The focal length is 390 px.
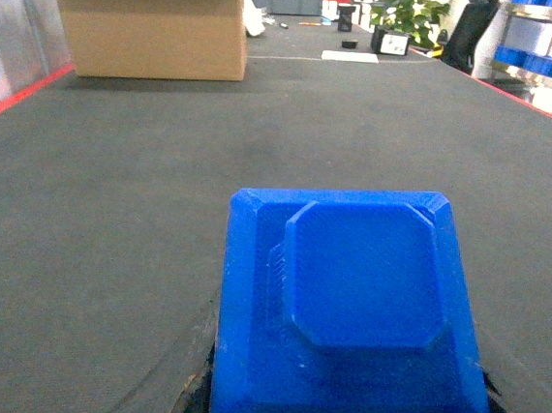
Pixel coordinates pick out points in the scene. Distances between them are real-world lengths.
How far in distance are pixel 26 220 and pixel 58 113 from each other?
432 mm

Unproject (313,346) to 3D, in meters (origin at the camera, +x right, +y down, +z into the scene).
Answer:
(0.006, 0.022, 0.061)

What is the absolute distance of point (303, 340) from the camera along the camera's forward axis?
0.061 metres

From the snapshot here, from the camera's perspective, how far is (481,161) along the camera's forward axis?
0.704 meters

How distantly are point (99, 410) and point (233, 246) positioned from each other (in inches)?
11.58

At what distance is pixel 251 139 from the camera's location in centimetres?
75.8

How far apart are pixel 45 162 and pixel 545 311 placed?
0.729 meters

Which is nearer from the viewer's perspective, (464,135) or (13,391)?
(13,391)

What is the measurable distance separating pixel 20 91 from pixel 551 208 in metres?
1.154

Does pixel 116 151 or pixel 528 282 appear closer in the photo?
pixel 528 282

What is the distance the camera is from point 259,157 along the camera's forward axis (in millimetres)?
692

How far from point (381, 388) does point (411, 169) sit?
64.9 centimetres

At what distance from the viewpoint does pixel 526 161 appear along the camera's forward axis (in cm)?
71.5

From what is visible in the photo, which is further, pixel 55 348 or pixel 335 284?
pixel 55 348

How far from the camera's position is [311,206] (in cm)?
7.0

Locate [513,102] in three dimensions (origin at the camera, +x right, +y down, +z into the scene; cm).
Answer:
(65.5, -28.9, 104.2)

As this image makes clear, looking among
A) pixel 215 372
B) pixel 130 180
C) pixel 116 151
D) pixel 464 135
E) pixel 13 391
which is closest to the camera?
pixel 215 372

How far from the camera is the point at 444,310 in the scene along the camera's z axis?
6.4cm

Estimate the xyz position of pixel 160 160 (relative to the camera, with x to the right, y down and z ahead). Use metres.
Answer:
(-0.194, -0.078, 0.670)

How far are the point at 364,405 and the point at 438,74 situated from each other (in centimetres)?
143.0

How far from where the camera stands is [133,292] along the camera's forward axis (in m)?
0.402

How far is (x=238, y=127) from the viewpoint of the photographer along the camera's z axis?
814mm

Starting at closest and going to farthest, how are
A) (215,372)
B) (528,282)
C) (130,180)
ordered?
1. (215,372)
2. (528,282)
3. (130,180)
